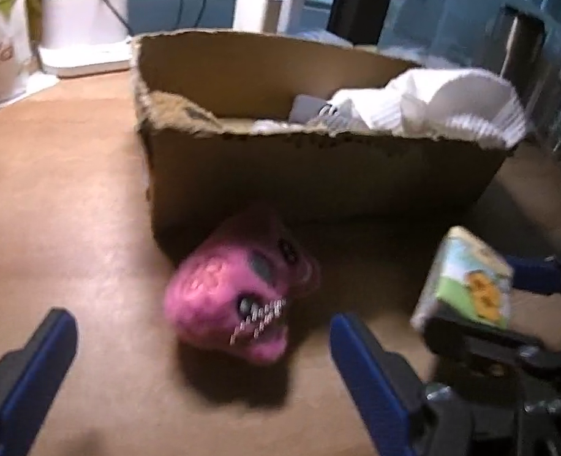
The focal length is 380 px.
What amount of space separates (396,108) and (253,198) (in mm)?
103

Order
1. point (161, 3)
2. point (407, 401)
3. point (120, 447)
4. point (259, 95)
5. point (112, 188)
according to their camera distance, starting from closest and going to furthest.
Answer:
point (407, 401)
point (120, 447)
point (112, 188)
point (259, 95)
point (161, 3)

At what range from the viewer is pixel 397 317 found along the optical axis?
0.186 m

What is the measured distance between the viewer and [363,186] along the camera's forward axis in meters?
0.201

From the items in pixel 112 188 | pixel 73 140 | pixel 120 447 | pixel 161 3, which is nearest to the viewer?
pixel 120 447

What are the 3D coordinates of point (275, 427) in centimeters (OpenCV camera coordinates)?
(0.1, 7.7, 13.1)

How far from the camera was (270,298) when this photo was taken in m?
0.144

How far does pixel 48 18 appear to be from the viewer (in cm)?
26.8

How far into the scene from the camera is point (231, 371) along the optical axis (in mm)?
143

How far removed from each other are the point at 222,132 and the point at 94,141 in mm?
130

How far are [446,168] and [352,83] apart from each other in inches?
4.88

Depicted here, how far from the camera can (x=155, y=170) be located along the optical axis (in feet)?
0.498

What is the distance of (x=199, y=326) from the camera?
12.8cm

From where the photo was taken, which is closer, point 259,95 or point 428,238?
point 428,238

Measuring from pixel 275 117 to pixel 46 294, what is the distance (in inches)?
8.51

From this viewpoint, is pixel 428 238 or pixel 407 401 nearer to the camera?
pixel 407 401

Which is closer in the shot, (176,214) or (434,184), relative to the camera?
(176,214)

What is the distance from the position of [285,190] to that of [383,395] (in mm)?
119

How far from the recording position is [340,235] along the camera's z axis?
0.217 m

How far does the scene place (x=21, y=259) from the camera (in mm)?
146

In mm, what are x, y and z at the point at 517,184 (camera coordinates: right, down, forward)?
(257, -42, 340)

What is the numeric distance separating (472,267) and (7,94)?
337 millimetres

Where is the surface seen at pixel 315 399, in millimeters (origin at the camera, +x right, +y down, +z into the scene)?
(17, 70, 144)
